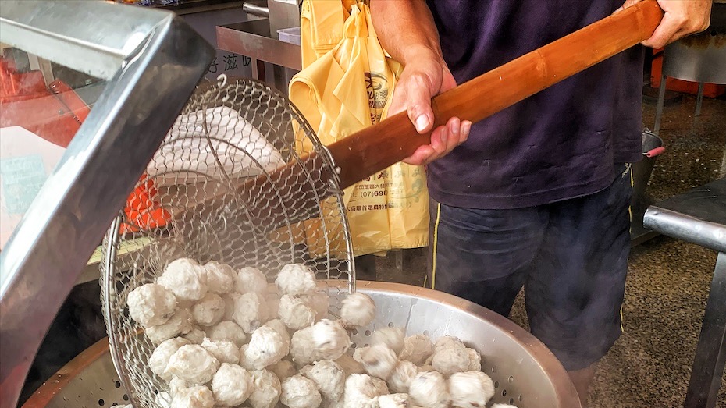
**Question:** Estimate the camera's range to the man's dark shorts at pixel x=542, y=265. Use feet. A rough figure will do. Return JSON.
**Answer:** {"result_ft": 6}

